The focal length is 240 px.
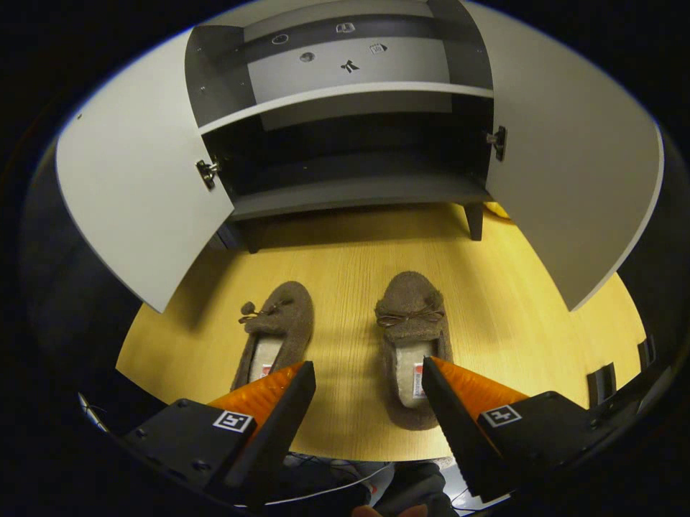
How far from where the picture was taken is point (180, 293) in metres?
0.435

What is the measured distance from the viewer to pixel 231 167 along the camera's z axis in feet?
1.276

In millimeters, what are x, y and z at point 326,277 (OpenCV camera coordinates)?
(-32, 37, 397)

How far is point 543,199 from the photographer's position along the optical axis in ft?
0.574

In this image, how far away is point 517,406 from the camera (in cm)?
5.6

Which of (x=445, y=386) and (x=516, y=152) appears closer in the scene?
(x=445, y=386)

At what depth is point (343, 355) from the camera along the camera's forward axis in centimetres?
28.6

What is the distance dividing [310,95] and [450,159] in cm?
34.2

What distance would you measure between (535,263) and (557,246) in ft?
0.714

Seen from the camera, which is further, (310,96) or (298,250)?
(298,250)

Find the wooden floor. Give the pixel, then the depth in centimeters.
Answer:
[346, 273], 39.6 centimeters

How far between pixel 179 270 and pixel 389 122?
22.80 inches

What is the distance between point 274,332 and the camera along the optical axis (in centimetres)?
27.0

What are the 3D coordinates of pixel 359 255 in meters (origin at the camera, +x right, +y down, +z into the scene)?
(0.027, -0.007, 0.424)

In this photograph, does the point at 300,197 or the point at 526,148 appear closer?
the point at 526,148

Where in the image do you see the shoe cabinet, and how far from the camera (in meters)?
(360, 187), 0.374 meters

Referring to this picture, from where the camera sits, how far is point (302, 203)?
363 millimetres

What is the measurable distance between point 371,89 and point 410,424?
481 millimetres

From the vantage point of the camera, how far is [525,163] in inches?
7.42
